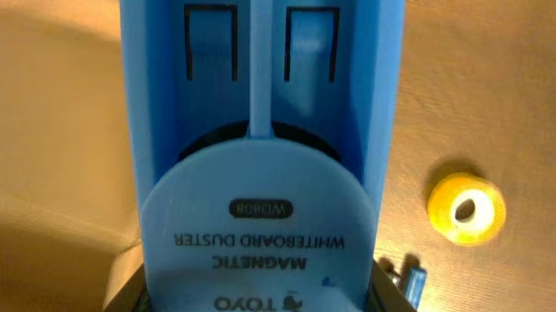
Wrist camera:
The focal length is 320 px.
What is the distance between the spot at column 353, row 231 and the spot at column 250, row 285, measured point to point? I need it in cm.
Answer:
2.5 cm
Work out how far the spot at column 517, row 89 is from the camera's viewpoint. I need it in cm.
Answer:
27.3 cm
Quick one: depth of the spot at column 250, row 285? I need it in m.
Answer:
0.069 m
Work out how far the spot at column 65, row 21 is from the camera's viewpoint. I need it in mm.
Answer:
251 mm
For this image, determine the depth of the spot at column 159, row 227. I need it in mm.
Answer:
66 mm
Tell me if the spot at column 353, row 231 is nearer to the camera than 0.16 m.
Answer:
yes
